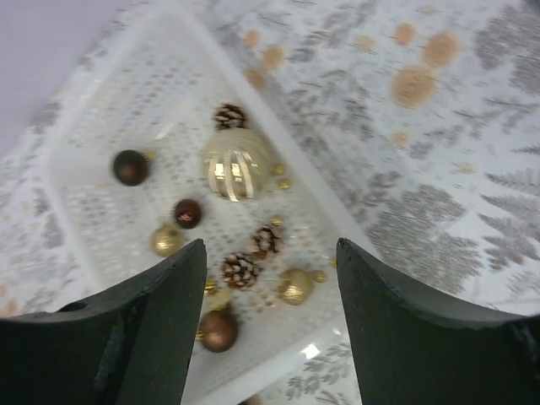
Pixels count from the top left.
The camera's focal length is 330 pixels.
A person facing the same way as the camera: which side of the dark glossy ball at (218,325) is the dark brown ball at (130,164) on for them, left or right?
=> Left
From the camera's view, is the claim 'the dark brown ball at (130,164) is not right of the dark glossy ball at (218,325)' mistaken?
=> No
